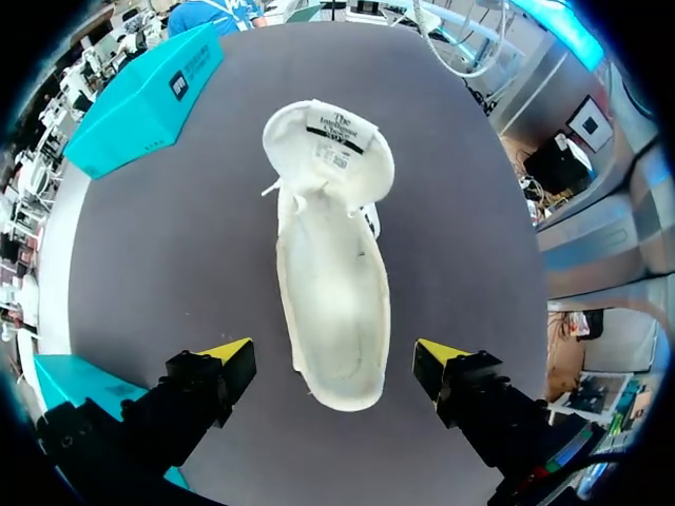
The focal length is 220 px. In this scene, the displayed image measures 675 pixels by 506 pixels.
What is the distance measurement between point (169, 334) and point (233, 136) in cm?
30.7

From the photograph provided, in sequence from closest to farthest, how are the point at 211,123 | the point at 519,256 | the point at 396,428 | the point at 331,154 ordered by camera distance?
1. the point at 331,154
2. the point at 396,428
3. the point at 519,256
4. the point at 211,123

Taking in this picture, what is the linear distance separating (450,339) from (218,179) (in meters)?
0.376

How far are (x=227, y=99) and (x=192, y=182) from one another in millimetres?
202

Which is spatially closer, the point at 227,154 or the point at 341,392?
the point at 341,392

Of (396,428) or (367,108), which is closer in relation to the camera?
(396,428)

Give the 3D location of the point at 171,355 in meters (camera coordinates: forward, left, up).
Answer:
(0.213, 0.214, -0.127)

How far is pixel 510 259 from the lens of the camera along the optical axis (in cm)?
26.8

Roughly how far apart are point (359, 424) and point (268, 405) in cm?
10.8

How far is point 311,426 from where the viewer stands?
20.6cm

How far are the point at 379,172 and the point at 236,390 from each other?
129 millimetres

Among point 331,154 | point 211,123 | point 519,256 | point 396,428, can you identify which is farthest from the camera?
point 211,123

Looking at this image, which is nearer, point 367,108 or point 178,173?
point 178,173

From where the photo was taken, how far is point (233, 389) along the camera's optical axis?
0.244ft

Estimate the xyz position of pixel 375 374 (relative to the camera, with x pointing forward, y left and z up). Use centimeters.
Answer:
(13.8, -2.8, -8.1)

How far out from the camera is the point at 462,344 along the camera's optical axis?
0.236 m

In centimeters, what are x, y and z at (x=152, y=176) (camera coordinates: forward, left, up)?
(26.9, 31.7, 14.2)

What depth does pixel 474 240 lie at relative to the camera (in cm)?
27.0

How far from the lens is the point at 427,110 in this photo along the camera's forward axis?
1.077 feet

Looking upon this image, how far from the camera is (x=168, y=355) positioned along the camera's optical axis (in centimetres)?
21.2

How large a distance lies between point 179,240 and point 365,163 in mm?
263

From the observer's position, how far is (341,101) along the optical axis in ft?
1.042

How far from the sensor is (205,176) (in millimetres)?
272
